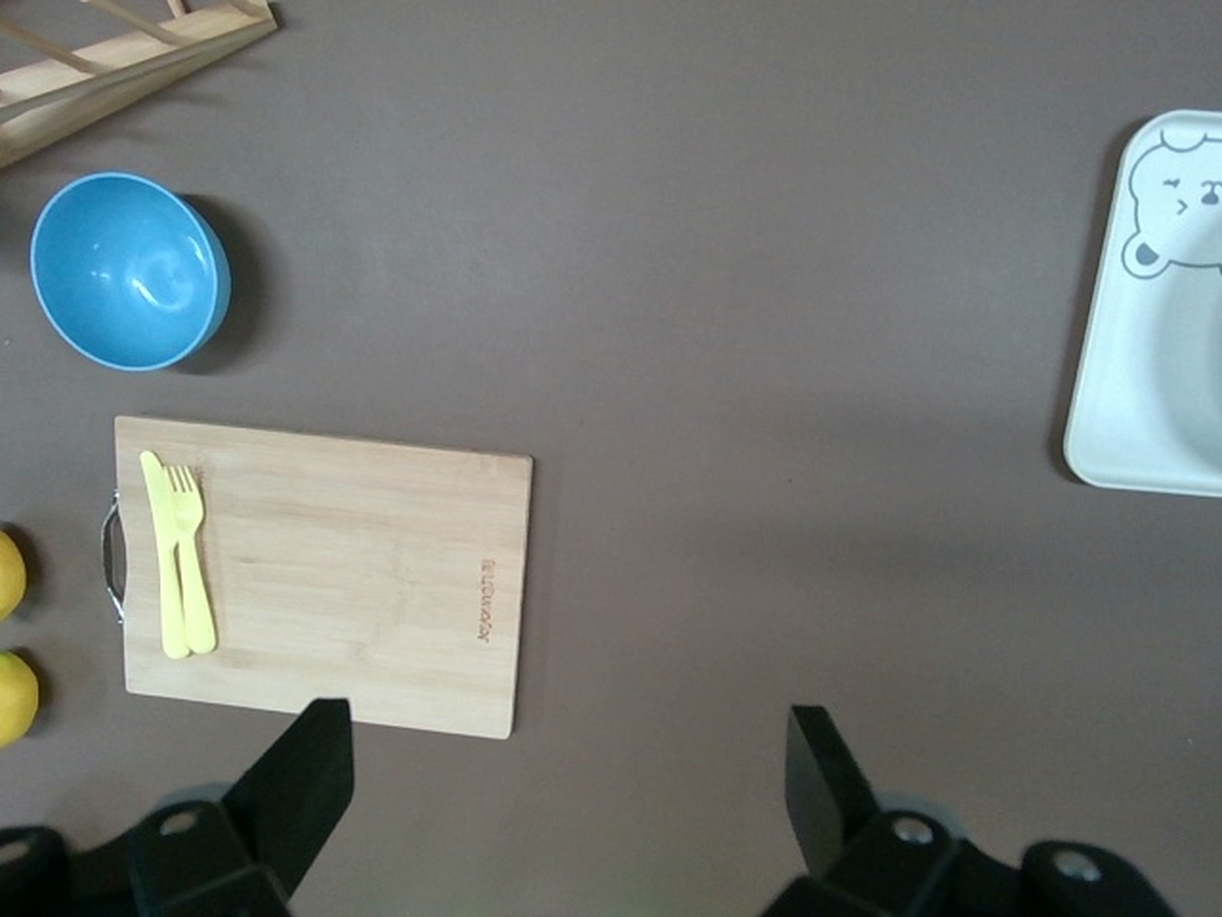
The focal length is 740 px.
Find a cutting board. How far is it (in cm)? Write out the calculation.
Position in the image: (325, 574)
Opposite edges: (124, 558), (523, 599)
Size in pixels = √((523 − 124)² + (599 − 558)²) = 401 px
True size ≈ 32.8 cm
Distance from the camera = focal length × true size / size in pixels = 740 × 32.8 / 401 = 60.5 cm
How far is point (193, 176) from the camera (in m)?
0.55
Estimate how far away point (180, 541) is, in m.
0.58
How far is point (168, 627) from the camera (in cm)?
60.0
